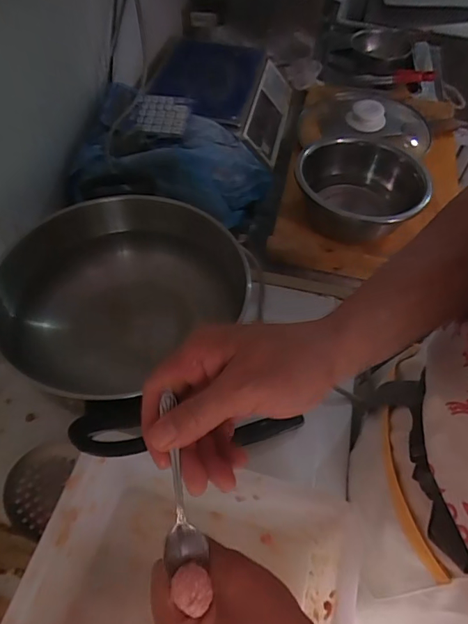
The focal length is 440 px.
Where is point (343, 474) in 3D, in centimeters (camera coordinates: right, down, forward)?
(15.0, 22.2, 60.3)

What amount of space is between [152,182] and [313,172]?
1.181 ft

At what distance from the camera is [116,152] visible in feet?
2.320

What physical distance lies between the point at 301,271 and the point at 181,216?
0.970ft

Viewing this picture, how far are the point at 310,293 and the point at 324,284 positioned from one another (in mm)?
45

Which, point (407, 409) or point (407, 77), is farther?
point (407, 77)

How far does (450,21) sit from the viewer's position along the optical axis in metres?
1.487

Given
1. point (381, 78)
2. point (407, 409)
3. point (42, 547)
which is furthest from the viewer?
point (381, 78)

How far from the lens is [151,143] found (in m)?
0.722

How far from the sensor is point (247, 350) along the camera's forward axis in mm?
269

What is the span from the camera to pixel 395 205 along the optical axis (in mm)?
837

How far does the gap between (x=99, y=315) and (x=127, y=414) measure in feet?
0.621

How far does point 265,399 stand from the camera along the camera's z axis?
0.871 feet

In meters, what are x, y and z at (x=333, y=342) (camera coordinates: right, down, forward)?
(0.063, 0.020, 0.280)

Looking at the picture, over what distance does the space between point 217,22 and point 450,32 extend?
0.862m

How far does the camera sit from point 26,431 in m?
0.592

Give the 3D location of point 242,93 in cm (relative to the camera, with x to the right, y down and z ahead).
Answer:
(2.0, -50.7, 102.8)

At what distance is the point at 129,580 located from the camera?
1.581 feet

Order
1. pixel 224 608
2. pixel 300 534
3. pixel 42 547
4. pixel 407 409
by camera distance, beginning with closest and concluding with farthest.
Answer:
pixel 224 608 < pixel 42 547 < pixel 407 409 < pixel 300 534

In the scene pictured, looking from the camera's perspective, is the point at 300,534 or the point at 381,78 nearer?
the point at 300,534

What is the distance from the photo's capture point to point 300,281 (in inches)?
31.06

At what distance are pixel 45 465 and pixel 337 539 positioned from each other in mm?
347

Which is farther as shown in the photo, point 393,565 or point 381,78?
point 381,78
